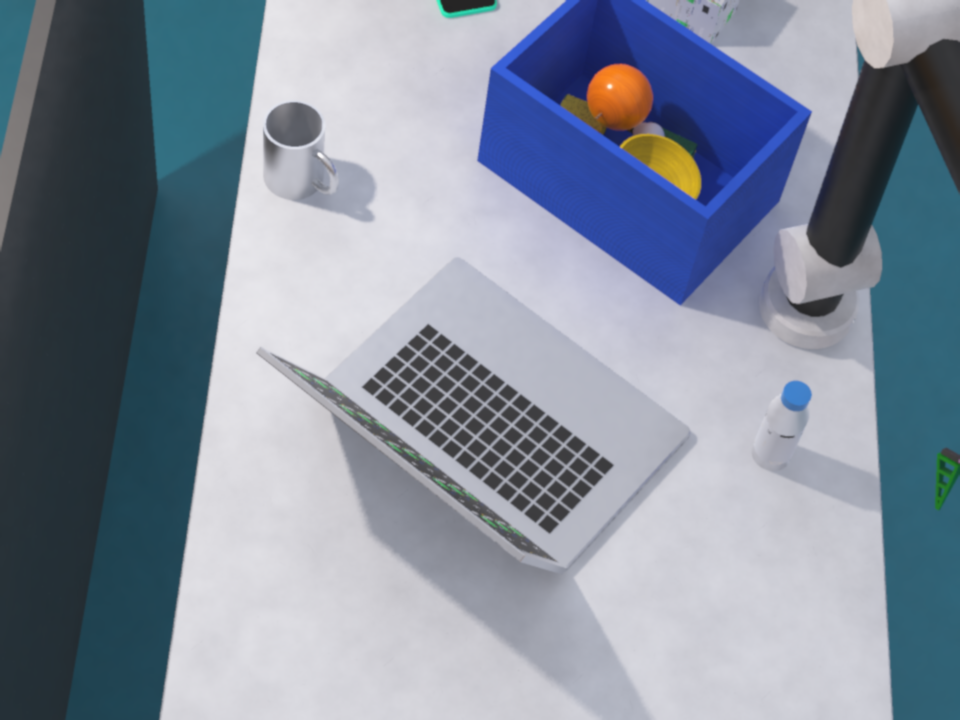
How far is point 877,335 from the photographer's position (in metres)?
3.161

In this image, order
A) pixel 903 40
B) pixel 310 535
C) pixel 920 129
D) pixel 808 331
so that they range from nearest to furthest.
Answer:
pixel 903 40, pixel 310 535, pixel 808 331, pixel 920 129

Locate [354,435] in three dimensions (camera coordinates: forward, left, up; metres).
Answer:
(2.183, 0.135, -0.081)

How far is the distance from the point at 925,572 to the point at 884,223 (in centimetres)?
62.1

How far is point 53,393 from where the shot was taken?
7.750 feet

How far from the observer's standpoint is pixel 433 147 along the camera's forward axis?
239.6cm

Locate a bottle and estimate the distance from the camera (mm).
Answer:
[782,427], 2130 mm

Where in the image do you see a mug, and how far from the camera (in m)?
(296, 151), 2.260 m

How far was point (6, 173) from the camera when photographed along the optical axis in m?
2.012

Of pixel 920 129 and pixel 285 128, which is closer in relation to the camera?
pixel 285 128

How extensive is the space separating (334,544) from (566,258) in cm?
45.2

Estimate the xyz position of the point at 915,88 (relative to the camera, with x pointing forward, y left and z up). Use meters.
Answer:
(1.919, -0.412, 0.257)

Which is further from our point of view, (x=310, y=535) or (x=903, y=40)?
(x=310, y=535)

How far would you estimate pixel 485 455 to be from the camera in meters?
2.170

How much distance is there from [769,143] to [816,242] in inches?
5.09

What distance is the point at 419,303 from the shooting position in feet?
7.430

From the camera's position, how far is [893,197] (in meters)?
3.306

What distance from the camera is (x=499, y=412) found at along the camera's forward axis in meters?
2.200

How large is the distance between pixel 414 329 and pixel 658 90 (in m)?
0.427
